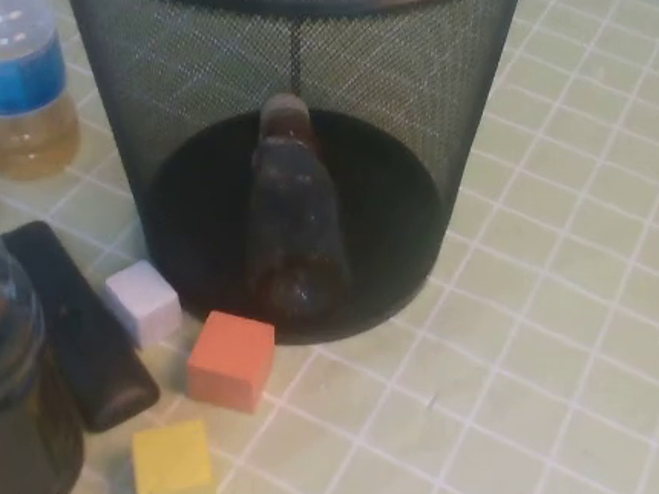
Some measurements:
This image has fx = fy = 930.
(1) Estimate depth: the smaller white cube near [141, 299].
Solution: Approx. 47.3 centimetres.
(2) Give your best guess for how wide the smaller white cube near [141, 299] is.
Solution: Approx. 3.0 centimetres.
